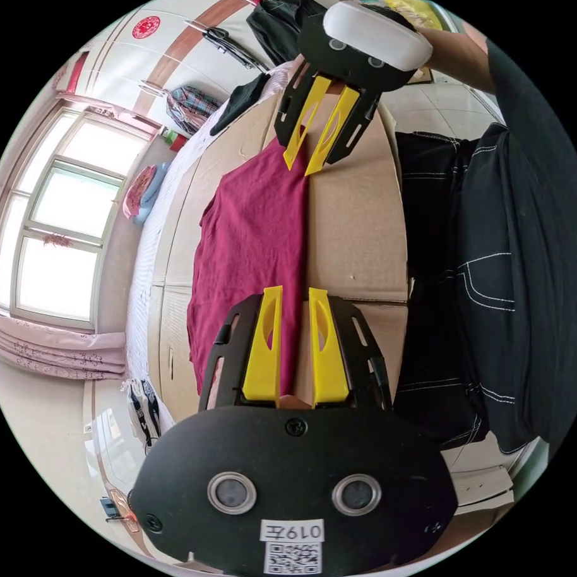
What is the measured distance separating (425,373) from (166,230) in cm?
141.3

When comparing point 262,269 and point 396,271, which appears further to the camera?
point 262,269

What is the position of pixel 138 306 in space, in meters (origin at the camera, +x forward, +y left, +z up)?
(1.527, 1.635, -0.190)

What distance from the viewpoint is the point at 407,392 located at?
0.741 ft

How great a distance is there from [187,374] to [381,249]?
2.291 feet

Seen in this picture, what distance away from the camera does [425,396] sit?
0.207m

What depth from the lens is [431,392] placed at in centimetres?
20.2

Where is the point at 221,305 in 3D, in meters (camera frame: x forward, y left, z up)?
(0.392, 0.155, -0.039)

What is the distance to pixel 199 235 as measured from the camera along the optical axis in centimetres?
60.8

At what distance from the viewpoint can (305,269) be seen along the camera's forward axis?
0.974ft

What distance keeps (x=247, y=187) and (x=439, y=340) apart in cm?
52.1

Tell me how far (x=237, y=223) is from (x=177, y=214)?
0.793 m

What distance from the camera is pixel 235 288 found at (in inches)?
14.91

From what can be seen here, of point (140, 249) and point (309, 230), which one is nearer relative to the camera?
point (309, 230)

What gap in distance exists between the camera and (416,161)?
0.227m

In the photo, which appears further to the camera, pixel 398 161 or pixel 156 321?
pixel 156 321

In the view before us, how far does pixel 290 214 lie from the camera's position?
12.62 inches

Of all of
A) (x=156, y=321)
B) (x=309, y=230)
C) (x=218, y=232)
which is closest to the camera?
(x=309, y=230)

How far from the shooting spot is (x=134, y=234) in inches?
89.00

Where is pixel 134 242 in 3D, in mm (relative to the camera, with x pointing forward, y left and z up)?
(2282, 2616, 792)

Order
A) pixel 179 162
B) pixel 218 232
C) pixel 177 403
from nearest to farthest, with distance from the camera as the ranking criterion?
pixel 218 232
pixel 177 403
pixel 179 162

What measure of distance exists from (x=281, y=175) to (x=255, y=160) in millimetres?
128

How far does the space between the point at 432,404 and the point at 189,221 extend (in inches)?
39.35
